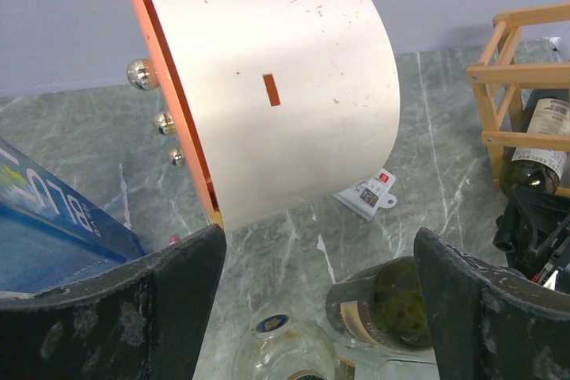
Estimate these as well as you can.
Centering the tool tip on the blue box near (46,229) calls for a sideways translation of 6.2 in to the left.
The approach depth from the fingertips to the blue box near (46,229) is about 0.9 in.
